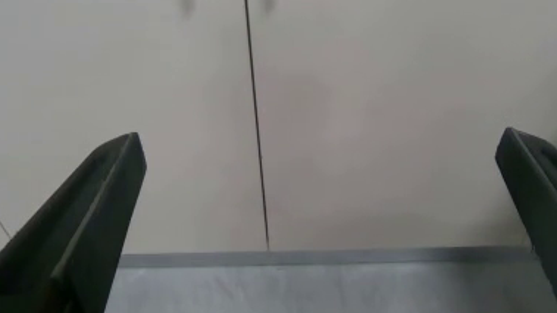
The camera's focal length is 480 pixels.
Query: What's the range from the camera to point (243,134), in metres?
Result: 0.602
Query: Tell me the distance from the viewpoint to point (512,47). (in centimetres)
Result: 51.9
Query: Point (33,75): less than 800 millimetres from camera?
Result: Yes
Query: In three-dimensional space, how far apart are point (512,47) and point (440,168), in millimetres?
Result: 185
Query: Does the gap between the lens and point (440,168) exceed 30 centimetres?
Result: Yes
